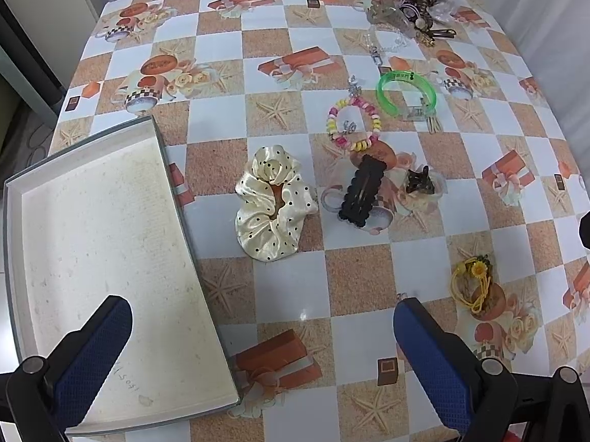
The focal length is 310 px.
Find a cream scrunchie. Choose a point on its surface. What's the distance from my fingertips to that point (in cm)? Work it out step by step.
Where the fingertips would meet: at (260, 290), depth ≈ 13.1 cm
Cream scrunchie: at (267, 238), depth ≈ 28.1 cm
Ahead = object depth − fingertip depth = 28.1 − 13.1 = 15.0 cm
Right of the fingertips ≈ 0.6 cm
Down from the fingertips ≈ -0.8 cm
Distance = √(ahead² + right² + down²) = √(15.0² + 0.6² + (-0.8)²) = 15.0 cm
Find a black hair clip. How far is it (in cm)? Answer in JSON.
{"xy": [360, 197], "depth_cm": 29.4}
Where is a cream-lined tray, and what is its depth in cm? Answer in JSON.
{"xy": [92, 222], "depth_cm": 29.6}
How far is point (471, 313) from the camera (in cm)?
25.3
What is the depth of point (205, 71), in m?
0.37
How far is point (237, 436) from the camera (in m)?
0.22
